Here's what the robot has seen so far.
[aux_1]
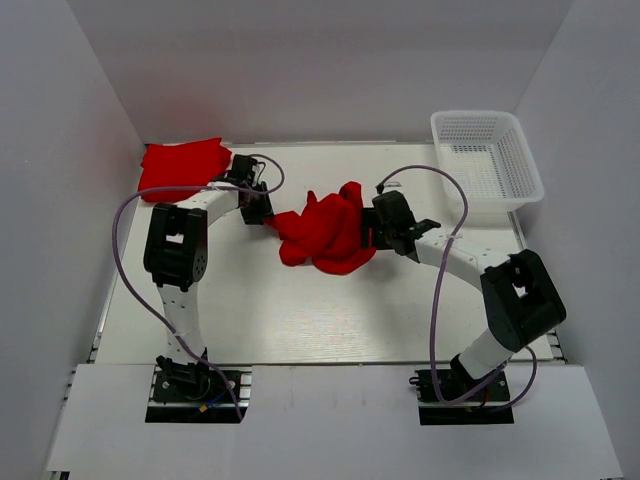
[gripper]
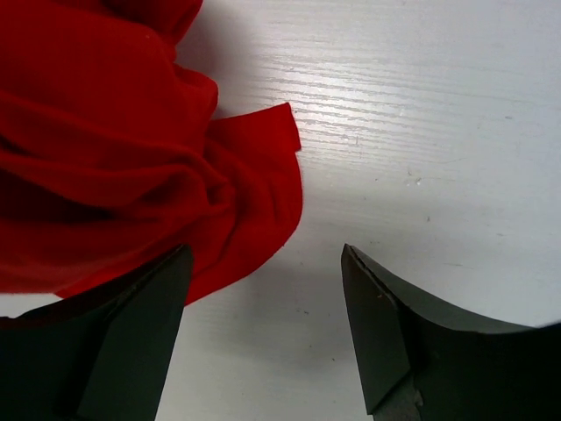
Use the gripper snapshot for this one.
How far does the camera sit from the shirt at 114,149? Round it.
4 inches or so.
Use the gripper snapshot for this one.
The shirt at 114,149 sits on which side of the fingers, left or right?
Left.
